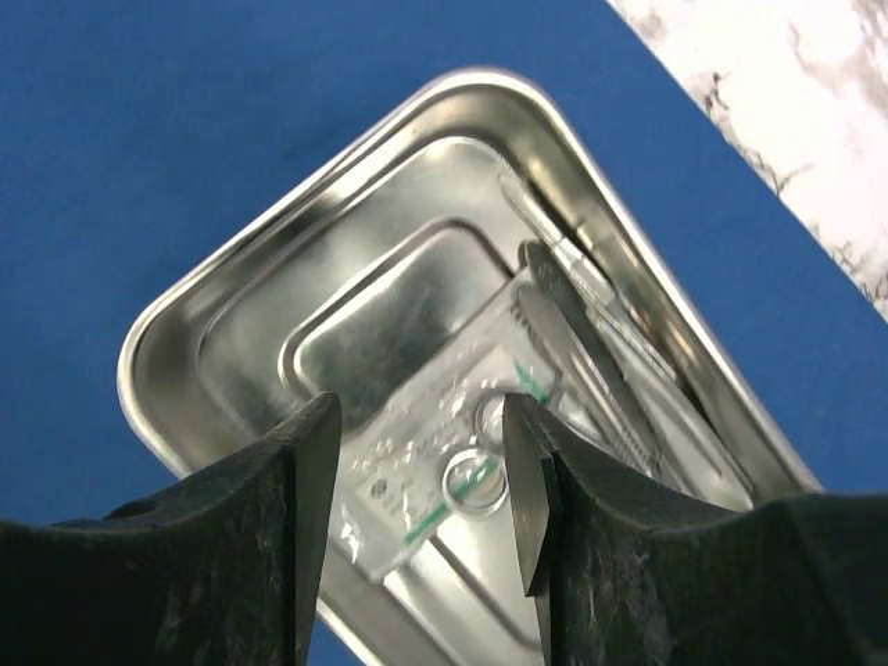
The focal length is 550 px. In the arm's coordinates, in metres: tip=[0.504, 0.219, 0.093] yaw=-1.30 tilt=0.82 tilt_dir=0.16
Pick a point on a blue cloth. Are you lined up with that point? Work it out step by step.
Blue cloth: at (158, 121)
Where the gripper would land, going straight down: (406, 372)
Error right in the image ≈ -0.088 m
Error up in the image ≈ 0.092 m
Image right, in the arm's axes = (cos(yaw), sin(yaw)) = (cos(-1.30), sin(-1.30)) = (0.267, -0.964)
Image up, in the arm's axes = (-sin(yaw), cos(yaw)) = (0.964, 0.267)
Move = error right × image right + error up × image up = -0.088 × (0.267, -0.964) + 0.092 × (0.964, 0.267) = (0.065, 0.109) m
Target = tip + move = (0.504, 0.219) + (0.065, 0.109) = (0.569, 0.328) m
Length of the move = √(0.065² + 0.109²) = 0.127 m
Lined up (within 0.02 m)? 0.127 ≥ 0.02, so no
